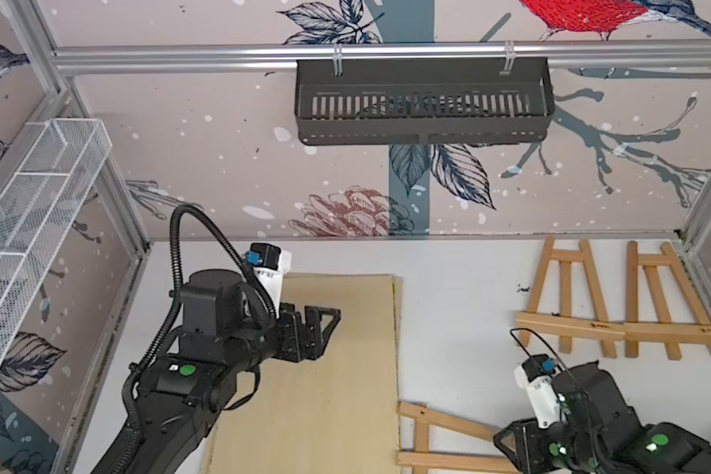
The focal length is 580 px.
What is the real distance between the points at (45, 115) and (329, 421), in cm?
66.9
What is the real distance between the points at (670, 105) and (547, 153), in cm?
22.4
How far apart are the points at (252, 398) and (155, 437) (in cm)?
18.5
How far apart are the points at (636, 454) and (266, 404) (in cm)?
58.2
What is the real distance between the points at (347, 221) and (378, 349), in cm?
34.1
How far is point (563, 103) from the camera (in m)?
1.041
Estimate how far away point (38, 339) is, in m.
0.947
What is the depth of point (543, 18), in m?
0.933
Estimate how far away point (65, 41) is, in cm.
93.9
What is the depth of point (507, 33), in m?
0.948
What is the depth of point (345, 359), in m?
1.025
